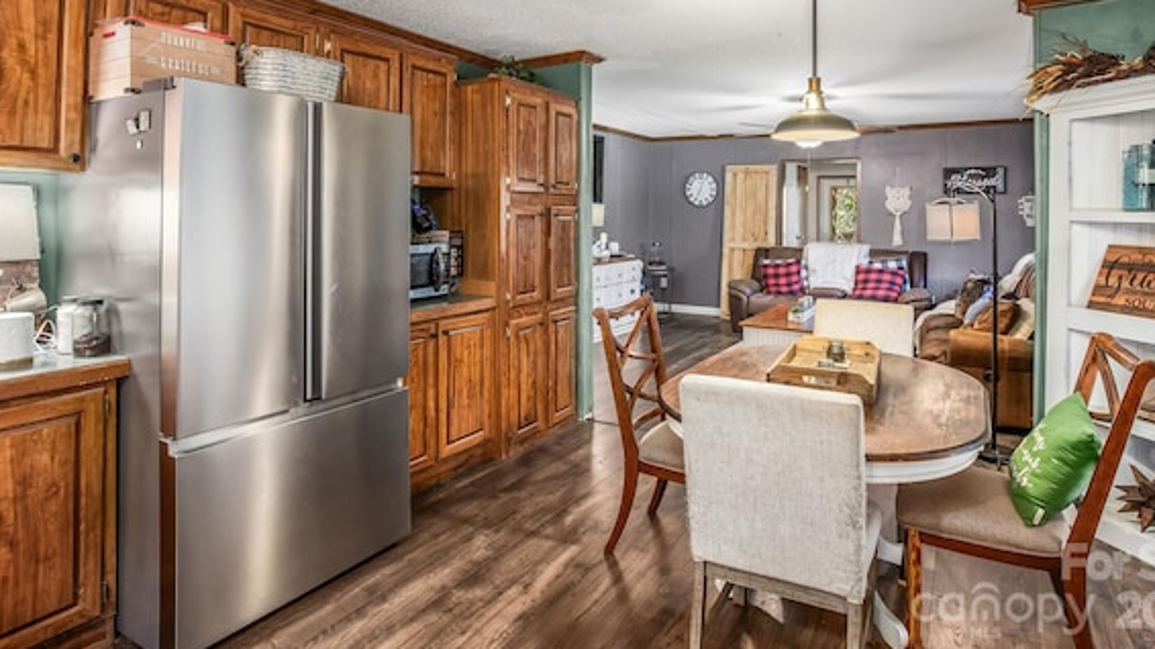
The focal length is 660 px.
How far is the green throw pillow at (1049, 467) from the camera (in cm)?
188.8
